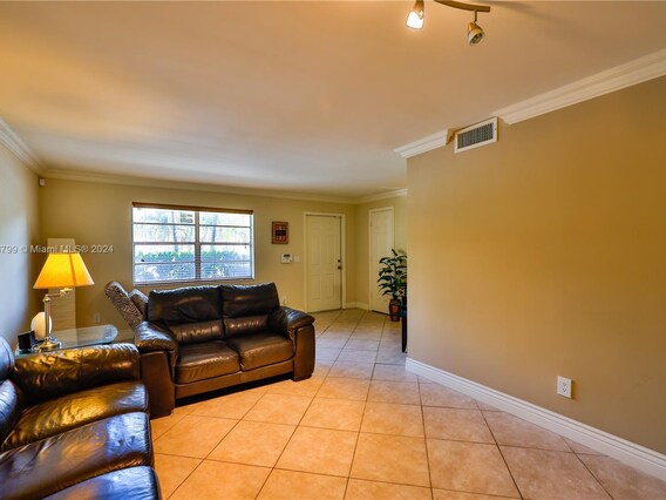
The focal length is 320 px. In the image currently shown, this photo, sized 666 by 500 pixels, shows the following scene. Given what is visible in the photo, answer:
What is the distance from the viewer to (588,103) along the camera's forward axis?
208 cm

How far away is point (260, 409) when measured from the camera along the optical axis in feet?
8.75

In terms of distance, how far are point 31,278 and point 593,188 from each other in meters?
5.63

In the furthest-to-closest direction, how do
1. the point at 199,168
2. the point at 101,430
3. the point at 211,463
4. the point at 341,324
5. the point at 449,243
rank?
the point at 341,324
the point at 199,168
the point at 449,243
the point at 211,463
the point at 101,430

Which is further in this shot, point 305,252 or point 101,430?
point 305,252

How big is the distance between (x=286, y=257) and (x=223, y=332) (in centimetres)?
287

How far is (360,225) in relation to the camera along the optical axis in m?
6.85

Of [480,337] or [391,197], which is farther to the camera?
[391,197]

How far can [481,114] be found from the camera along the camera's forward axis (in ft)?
8.37

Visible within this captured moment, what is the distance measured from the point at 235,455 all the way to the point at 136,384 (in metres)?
0.79

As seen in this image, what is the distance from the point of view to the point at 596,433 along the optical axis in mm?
2061

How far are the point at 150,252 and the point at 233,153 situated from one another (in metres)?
2.50

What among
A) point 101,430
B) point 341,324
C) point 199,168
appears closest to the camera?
point 101,430

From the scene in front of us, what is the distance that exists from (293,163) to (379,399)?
279 cm

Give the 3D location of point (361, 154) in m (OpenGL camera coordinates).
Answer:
(0.33, 1.07, -3.59)

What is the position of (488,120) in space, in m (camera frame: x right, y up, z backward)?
(1.28, 1.07, -2.63)

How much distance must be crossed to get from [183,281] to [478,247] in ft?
14.7

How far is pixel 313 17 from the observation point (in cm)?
147

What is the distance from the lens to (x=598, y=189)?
2036mm

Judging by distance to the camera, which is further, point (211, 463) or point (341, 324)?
point (341, 324)

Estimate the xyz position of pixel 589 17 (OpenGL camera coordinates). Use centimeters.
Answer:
(119, 108, -146)

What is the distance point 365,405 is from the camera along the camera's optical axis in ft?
8.86

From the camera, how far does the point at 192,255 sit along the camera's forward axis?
17.5ft
